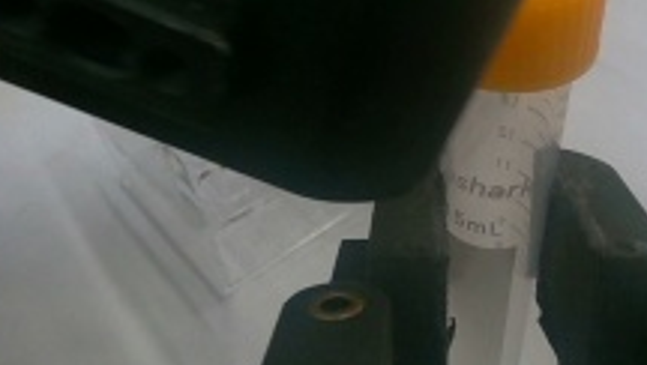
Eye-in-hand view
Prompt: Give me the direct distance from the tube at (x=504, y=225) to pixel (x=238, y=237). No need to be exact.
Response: About 156 millimeters

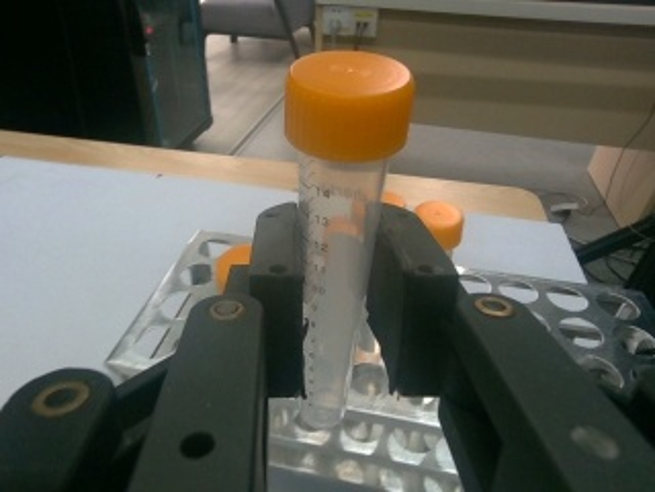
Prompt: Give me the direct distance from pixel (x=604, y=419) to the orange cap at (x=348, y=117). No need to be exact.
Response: About 48 millimeters

